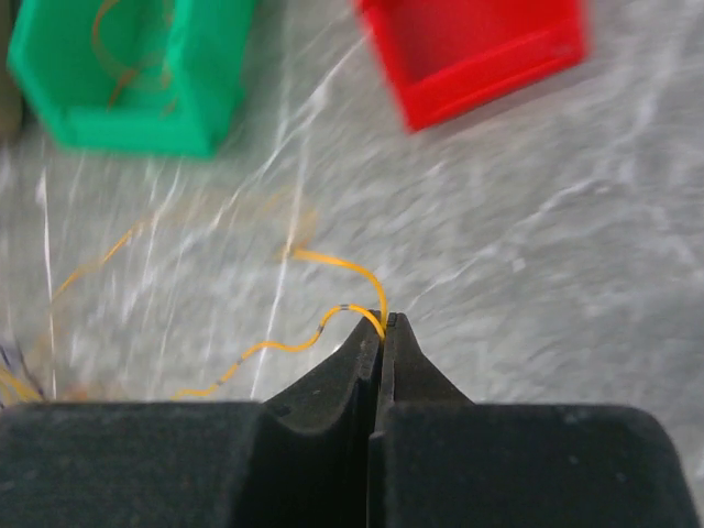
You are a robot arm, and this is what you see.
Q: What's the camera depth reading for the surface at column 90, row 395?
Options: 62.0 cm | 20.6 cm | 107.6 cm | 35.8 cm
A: 35.8 cm
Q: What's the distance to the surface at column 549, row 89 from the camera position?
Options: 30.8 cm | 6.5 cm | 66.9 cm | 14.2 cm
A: 30.8 cm
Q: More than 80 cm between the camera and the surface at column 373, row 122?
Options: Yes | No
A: No
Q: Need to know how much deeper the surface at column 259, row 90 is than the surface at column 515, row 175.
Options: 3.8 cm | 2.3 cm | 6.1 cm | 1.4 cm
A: 6.1 cm
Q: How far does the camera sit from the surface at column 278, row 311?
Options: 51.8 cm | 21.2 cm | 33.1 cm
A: 33.1 cm
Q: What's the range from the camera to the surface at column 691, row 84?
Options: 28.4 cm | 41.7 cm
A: 28.4 cm
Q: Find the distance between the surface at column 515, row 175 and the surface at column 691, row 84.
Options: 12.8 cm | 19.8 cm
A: 12.8 cm
